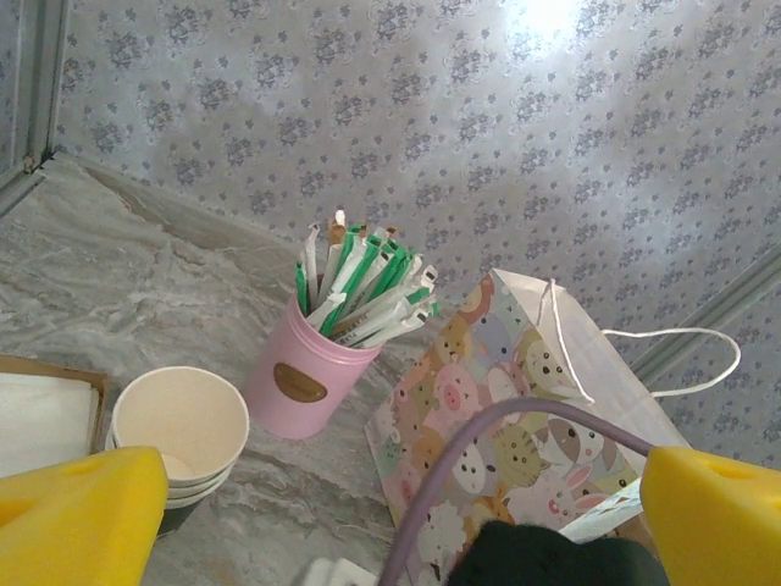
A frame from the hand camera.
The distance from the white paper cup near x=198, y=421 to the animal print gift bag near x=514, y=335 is 0.271 m.
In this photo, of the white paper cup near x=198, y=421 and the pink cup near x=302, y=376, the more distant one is the pink cup.
